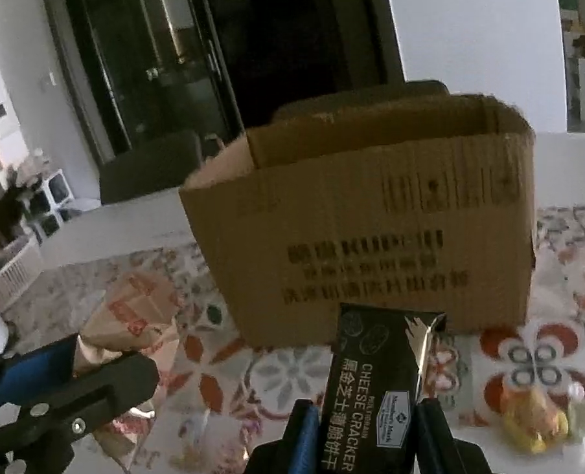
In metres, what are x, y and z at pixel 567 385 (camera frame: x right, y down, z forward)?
(0.177, 0.093, 0.201)

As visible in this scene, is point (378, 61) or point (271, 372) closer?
point (271, 372)

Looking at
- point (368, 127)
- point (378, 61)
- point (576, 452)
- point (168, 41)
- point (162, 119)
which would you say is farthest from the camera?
point (162, 119)

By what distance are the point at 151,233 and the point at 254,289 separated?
46.1 cm

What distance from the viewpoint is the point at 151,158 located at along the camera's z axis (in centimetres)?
94.9

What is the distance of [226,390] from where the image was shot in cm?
30.1

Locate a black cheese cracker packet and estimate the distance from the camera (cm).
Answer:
[372, 414], 10.8 cm

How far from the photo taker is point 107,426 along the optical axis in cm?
12.4

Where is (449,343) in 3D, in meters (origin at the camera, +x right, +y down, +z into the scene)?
(0.115, 0.077, 0.270)

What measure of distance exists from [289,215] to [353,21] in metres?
1.445

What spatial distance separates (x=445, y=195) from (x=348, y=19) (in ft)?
4.814

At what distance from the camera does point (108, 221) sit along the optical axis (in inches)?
34.63

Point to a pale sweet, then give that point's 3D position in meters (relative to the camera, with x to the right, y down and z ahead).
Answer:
(195, 431), at (-0.076, 0.137, 0.261)

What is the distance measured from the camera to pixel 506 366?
9.18 inches

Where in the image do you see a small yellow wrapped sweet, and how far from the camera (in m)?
(531,424), 0.175 m

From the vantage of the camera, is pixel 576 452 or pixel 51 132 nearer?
pixel 576 452

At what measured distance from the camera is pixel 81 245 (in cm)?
80.6

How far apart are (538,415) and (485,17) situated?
1.376 meters

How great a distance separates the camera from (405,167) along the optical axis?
0.713 feet

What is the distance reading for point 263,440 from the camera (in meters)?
0.248
